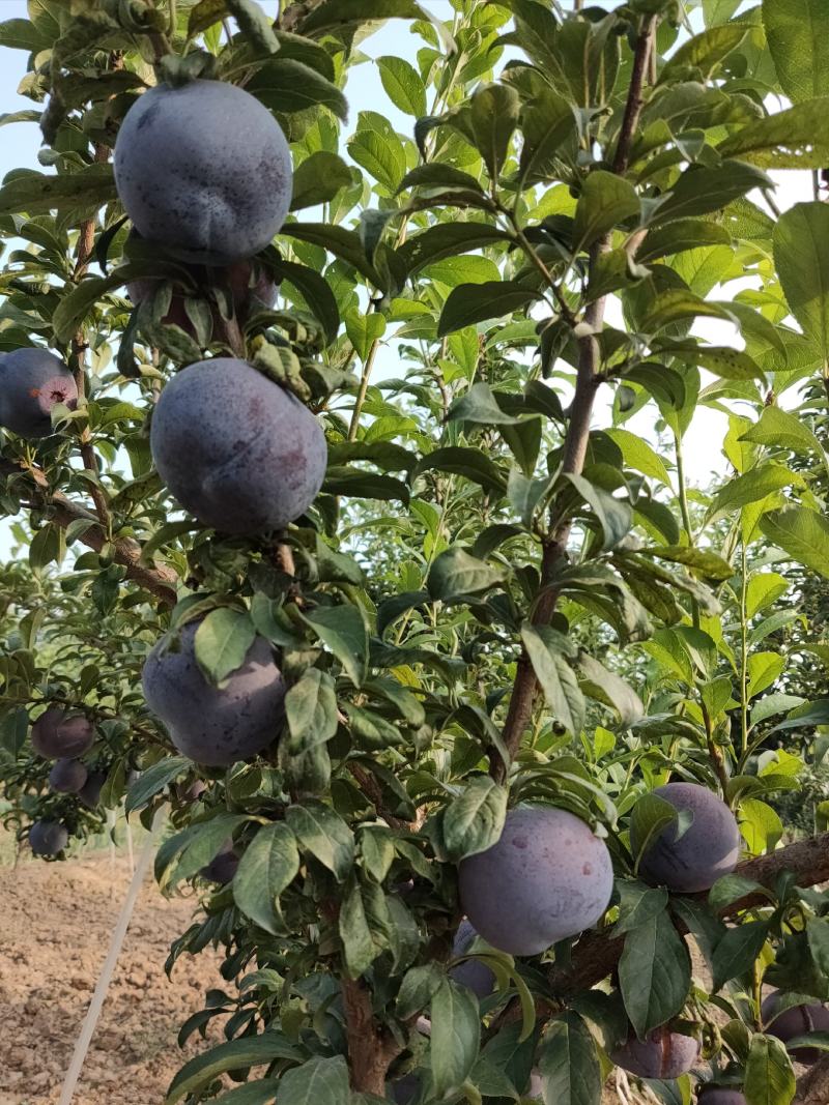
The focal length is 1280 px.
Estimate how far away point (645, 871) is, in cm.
60.8
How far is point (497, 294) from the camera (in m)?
0.531
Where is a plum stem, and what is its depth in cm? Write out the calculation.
Location: (578, 418)
Edges: (501, 778), (650, 16)
Apparent size = √((650 − 501)² + (778 − 16)²) = 776 px
Physical size ≈ 30.2 cm
Distance from the camera = focal length × physical size ÷ apparent size = 1280 × 30.2 ÷ 776 = 49.8 cm
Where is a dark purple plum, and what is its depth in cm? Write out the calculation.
Location: (203, 171)
Edges: (144, 94), (261, 249)
Apparent size = √((261 − 144)² + (249 − 94)²) = 194 px
Physical size ≈ 6.7 cm
Distance from the camera = focal length × physical size ÷ apparent size = 1280 × 6.7 ÷ 194 = 44.2 cm
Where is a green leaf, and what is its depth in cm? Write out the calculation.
Location: (653, 973)
Edges: (649, 1031), (659, 912)
Apparent size = √((659 − 649)² + (1031 − 912)²) = 119 px
Physical size ≈ 5.1 cm
Distance from the camera = focal length × physical size ÷ apparent size = 1280 × 5.1 ÷ 119 = 54.9 cm
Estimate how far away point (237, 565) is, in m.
0.475
